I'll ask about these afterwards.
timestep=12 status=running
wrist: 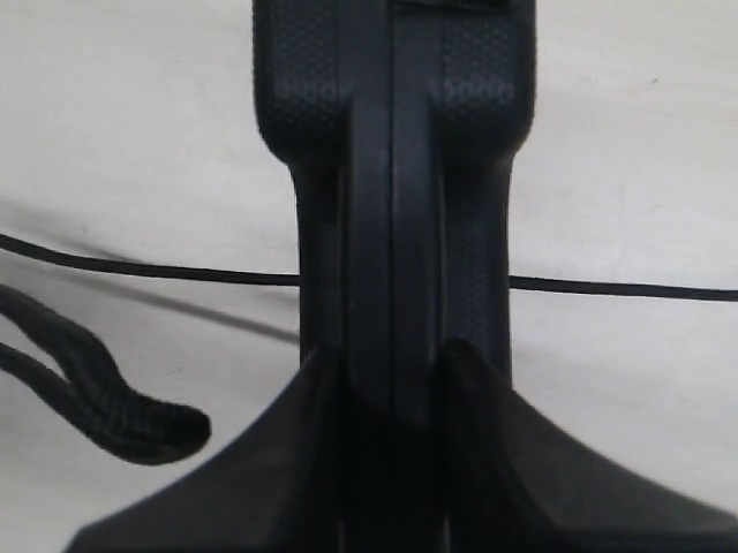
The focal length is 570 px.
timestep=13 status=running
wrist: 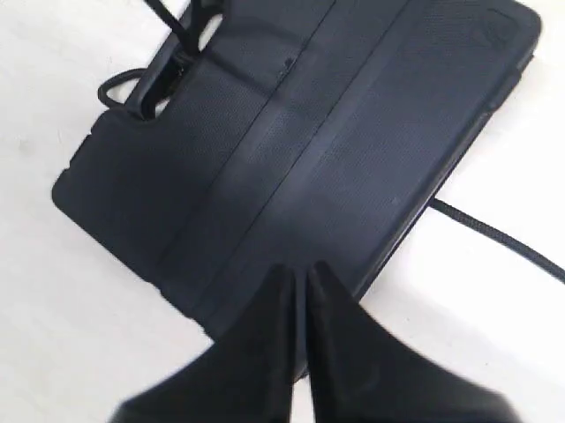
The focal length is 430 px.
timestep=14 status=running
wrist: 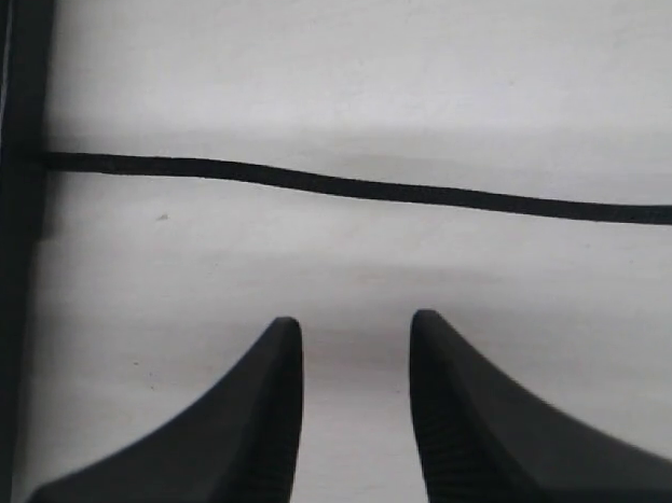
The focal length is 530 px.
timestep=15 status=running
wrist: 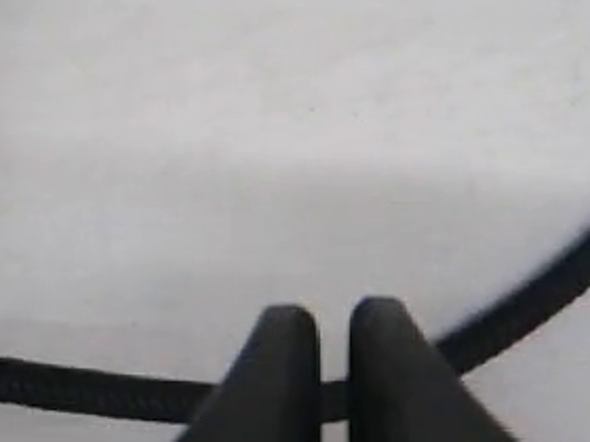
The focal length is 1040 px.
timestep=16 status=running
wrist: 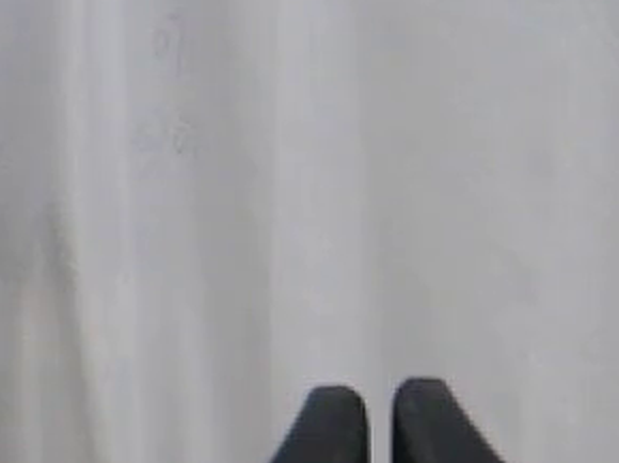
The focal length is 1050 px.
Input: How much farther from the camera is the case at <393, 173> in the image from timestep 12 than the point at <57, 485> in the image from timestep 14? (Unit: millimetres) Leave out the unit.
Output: 49
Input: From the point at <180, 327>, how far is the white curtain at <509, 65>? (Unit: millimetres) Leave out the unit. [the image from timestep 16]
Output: 335
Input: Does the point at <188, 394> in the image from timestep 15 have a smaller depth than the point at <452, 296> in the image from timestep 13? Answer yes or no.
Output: yes
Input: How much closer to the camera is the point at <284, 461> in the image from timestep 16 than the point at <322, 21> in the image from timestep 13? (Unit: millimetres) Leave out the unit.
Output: 179
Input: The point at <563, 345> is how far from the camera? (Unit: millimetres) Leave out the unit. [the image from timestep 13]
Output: 278
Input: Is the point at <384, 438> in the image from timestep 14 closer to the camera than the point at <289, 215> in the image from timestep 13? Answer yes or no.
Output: yes
